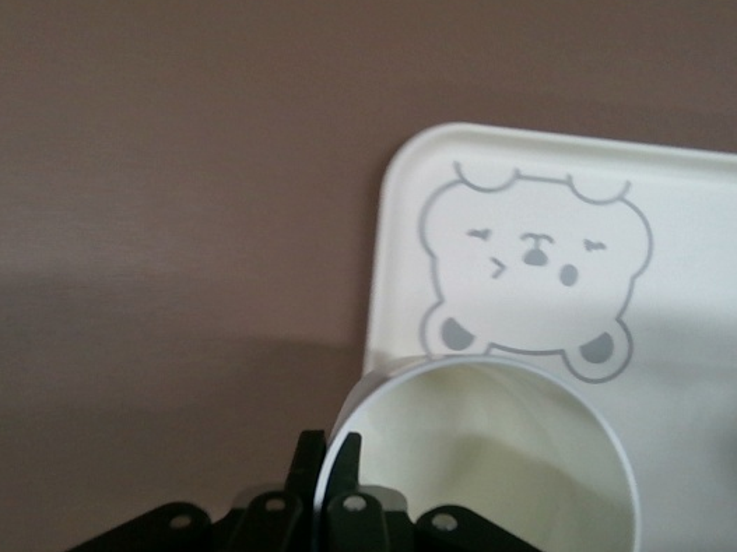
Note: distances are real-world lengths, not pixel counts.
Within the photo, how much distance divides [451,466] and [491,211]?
0.356 feet

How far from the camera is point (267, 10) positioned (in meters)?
0.24

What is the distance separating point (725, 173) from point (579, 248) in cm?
7.3

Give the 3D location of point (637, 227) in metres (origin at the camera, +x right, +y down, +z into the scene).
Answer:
(0.119, -0.022, 0.240)

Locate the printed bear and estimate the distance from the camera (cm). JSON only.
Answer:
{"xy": [533, 273], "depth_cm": 23.8}

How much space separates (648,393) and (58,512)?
26.2 centimetres

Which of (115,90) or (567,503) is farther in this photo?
(115,90)

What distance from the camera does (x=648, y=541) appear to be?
0.776 ft

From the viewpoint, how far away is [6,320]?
231mm

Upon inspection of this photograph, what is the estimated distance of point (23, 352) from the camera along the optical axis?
23.1cm

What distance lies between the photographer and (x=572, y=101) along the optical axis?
24.3 centimetres

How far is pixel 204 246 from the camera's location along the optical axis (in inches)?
9.27

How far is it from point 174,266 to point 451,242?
12.1cm

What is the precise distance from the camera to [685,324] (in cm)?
23.9

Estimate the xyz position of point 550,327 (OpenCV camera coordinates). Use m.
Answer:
(0.079, 0.023, 0.237)

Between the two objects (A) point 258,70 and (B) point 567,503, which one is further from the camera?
(A) point 258,70

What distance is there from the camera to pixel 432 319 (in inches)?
9.27
